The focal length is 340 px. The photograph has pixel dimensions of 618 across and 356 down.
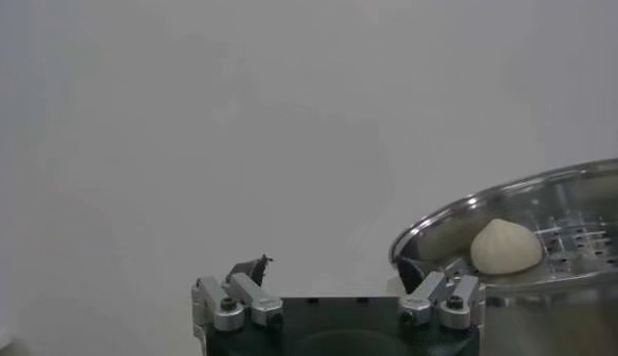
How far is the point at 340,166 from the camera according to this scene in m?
0.586

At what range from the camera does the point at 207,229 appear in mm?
588

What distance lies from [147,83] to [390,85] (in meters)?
0.406

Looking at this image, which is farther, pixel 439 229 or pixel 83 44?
pixel 83 44

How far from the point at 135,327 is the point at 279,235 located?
0.987ft

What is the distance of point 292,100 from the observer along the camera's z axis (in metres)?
0.576

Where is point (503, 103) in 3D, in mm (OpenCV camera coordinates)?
(340, -130, 592)

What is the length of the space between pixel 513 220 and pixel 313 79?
363 millimetres

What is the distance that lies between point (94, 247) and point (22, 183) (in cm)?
15.7

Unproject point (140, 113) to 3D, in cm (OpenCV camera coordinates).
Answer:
(-27.9, -10.6, 57.2)

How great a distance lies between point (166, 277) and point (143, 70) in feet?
1.152

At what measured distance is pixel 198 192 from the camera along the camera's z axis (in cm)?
58.3

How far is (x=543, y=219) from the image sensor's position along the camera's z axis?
1.354 ft

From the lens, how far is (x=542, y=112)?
1.967ft

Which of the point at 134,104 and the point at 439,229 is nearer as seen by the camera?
the point at 439,229

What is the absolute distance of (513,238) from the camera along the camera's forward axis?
371 millimetres

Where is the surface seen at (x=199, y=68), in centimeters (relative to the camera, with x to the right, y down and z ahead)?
(-18.1, -18.1, 56.9)

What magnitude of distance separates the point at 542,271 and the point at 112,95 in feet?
2.145

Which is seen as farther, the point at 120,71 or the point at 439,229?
the point at 120,71

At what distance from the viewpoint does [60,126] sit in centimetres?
57.1

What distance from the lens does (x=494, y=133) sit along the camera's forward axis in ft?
1.951
